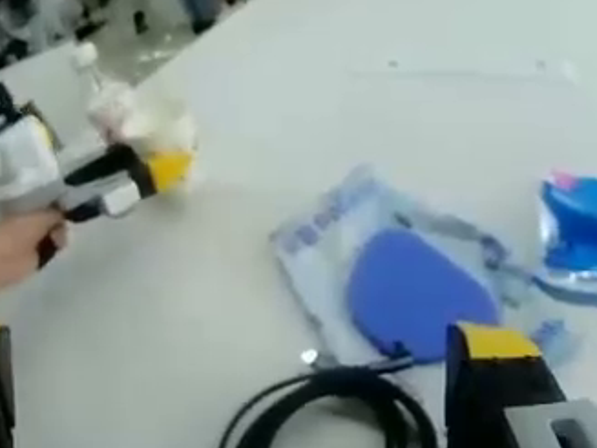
Between the white table seen at (455,42) and the surface at (420,86), how far is it, in cm? 12.5 cm.
From this vantage point, how far off is the white table seen at (455,42), in cm? 45.7 cm.
Straight-line distance, the surface at (148,275) to the surface at (216,185), in cm? 11.8 cm.
